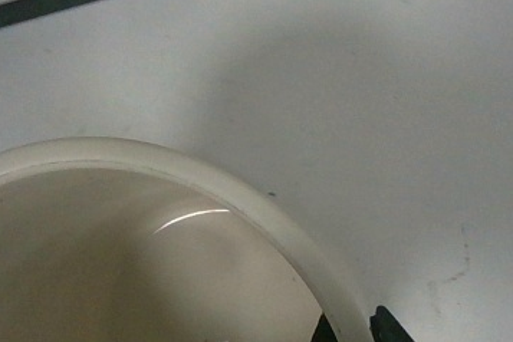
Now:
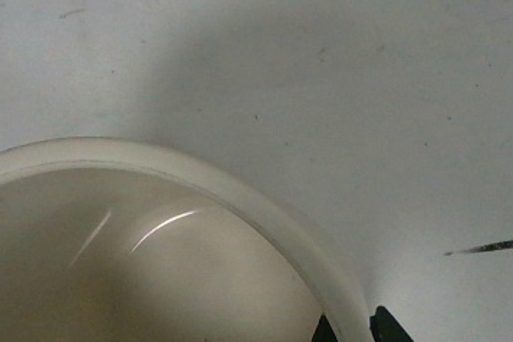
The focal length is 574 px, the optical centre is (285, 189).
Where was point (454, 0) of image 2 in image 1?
[190, 85]
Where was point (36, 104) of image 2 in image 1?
out of view
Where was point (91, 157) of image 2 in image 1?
moved
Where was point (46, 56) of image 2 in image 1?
out of view
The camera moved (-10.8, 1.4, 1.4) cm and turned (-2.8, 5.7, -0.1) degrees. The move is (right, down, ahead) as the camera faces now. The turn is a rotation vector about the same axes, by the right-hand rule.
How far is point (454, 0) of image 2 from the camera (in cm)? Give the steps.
Match in image 1: (190, 85)
Lens distortion: small
With the camera's turn undone = (190, 85) rotated by (2.8, -5.7, 0.1) degrees = (129, 53)
Parallax in x = 129 - 454 = -325 px
Pixels from centre = 129 - 285 = -156 px
Depth = (focal length × move right - pixels from centre × move ahead) / parallax = (574 × (-10.8) - (-156) × 1.4) / (-325) = (-6199.2 - (-218.4)) / (-325) = -5980.8 / (-325) = 18.4 cm
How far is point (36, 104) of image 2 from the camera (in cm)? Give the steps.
Match in image 1: out of view, so can't triangulate
Depth ≈ 20.2 cm
